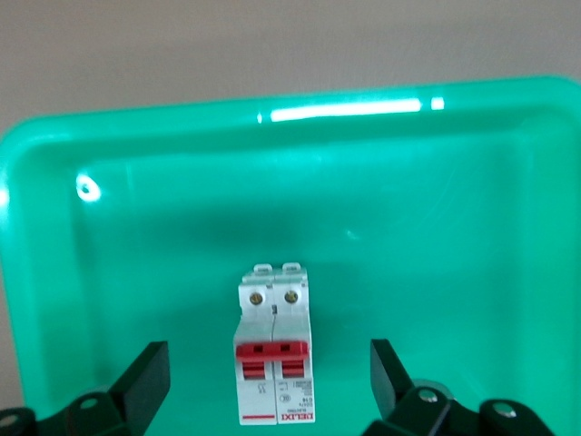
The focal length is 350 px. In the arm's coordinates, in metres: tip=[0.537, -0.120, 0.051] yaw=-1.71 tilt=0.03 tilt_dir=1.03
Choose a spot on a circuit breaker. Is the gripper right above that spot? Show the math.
Circuit breaker: at (273, 343)
Where the gripper would land: (269, 347)
Offset right in the picture ≈ 0.002 m
Offset up in the picture ≈ 0.005 m
Picture right, in the arm's axes = (cos(yaw), sin(yaw)) = (cos(-1.71), sin(-1.71)) = (-0.139, -0.990)
Picture up, in the arm's axes = (-sin(yaw), cos(yaw)) = (0.990, -0.139)
Move = offset right × picture right + offset up × picture up = 0.002 × (-0.139, -0.990) + 0.005 × (0.990, -0.139) = (0.005, -0.003) m
New position = tip + move = (0.537, -0.120) + (0.005, -0.003) = (0.542, -0.123) m
Distance to move = √(0.005² + (-0.003)²) = 0.006 m
Lined up (within 0.02 m)? 0.006 < 0.02, so yes
